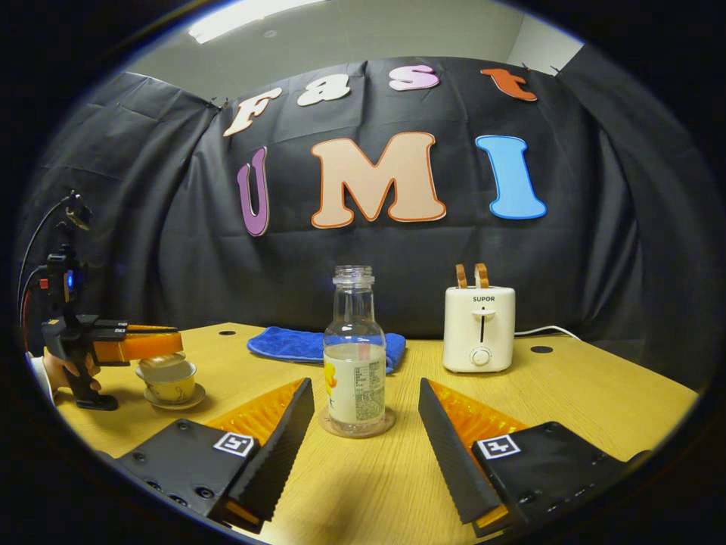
(1) Along the viewing direction, how far away is the spot at pixel (403, 321)? (in inches)
Solution: Somewhere near 23.6 in.
(2) what depth is the coaster at (327, 426) at
(in inches)
(Use "None" if it's out of view.)
Solution: I'd estimate 8.0 in.
(3) What's the distance from my viewpoint to the spot at pixel (237, 355)? (in inches)
Solution: Close to 17.7 in.
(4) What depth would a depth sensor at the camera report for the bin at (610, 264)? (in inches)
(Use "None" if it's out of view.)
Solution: None
